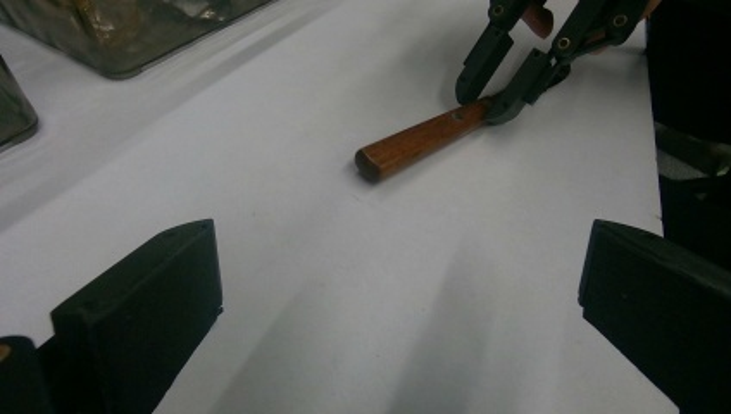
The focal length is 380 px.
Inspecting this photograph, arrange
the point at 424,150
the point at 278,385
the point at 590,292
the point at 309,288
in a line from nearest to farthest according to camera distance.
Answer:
the point at 590,292
the point at 278,385
the point at 309,288
the point at 424,150

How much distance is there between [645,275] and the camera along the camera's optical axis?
66 millimetres

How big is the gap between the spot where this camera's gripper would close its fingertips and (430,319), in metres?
0.040

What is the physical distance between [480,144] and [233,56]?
0.468 ft

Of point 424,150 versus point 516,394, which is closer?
point 516,394

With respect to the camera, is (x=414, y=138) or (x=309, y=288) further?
(x=414, y=138)

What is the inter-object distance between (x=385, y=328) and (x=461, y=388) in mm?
30

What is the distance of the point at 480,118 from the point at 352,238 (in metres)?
0.101

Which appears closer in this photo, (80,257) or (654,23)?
(80,257)

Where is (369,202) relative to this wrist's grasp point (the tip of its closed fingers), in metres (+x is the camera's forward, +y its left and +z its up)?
(0.046, 0.008, 0.009)

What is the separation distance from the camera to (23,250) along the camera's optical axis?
122 mm

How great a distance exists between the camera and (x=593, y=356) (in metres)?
0.134

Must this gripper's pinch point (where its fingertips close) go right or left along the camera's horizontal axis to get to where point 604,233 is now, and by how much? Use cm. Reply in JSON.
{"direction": "right", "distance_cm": 3.9}

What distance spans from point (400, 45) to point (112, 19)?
15.9cm

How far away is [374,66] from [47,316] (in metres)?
0.192

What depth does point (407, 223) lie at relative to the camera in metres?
0.156

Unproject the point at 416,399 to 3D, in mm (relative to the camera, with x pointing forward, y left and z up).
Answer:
(115, -16, -59)

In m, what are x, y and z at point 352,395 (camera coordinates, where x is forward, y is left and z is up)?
(0.113, 0.004, -0.057)

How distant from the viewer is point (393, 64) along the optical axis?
229 millimetres

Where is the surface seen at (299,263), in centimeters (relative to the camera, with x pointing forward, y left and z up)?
(13.7, 2.4, -2.0)

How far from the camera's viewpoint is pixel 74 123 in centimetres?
15.8

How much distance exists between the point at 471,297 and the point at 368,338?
1.71 inches

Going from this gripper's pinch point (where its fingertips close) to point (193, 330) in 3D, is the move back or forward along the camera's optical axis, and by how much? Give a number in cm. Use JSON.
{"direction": "back", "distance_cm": 3.6}

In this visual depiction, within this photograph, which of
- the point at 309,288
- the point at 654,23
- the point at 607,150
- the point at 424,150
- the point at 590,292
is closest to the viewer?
the point at 590,292

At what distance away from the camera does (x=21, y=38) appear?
0.605 feet

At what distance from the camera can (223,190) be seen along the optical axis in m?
0.150

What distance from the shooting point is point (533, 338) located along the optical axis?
5.29 inches
